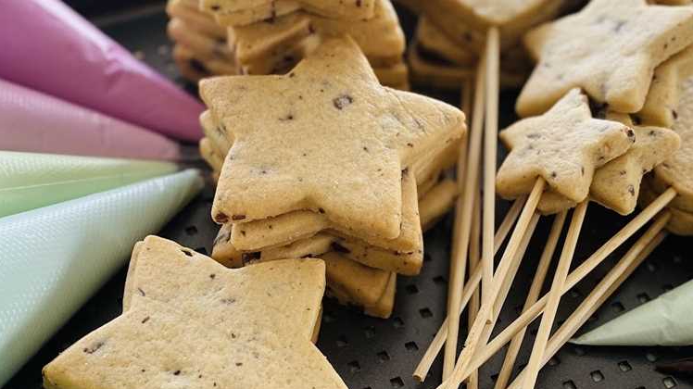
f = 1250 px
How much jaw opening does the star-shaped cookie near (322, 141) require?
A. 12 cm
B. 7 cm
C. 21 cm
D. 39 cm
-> B.
